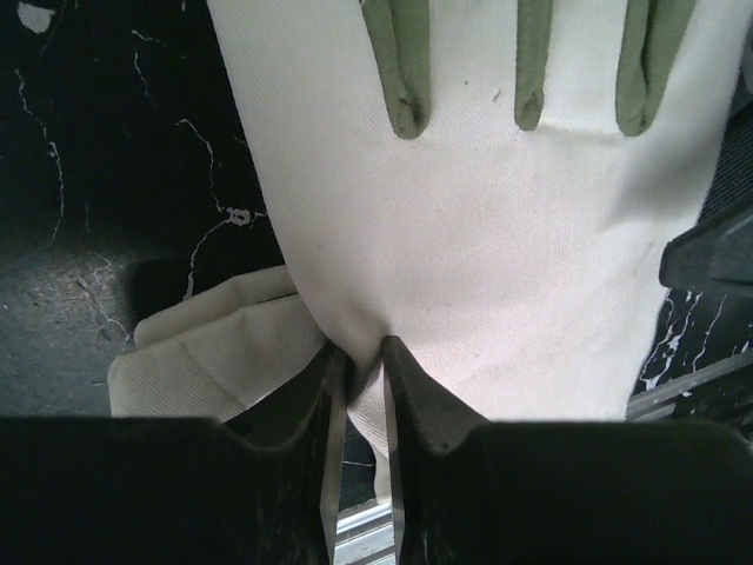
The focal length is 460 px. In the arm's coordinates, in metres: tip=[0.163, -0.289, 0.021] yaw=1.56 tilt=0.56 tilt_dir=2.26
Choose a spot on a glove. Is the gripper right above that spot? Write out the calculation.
Glove: at (494, 236)
Spot straight below the gripper: (360, 338)
Gap right in the picture: about 0.051 m
Gap up in the picture: about 0.027 m
Picture right, in the arm's axes = (cos(yaw), sin(yaw)) = (cos(1.56), sin(1.56)) = (0.011, 1.000)
Picture up, in the arm's axes = (-sin(yaw), cos(yaw)) = (-1.000, 0.011)
Move = gap right * picture right + gap up * picture up = 0.051 * (0.011, 1.000) + 0.027 * (-1.000, 0.011) = (-0.026, 0.051) m
New position = tip + move = (0.163, -0.289) + (-0.026, 0.051) = (0.137, -0.238) m
Length of the move = sqrt((-0.026)^2 + 0.051^2) = 0.057 m
Lined up (within 0.02 m)? 0.057 >= 0.02, so no
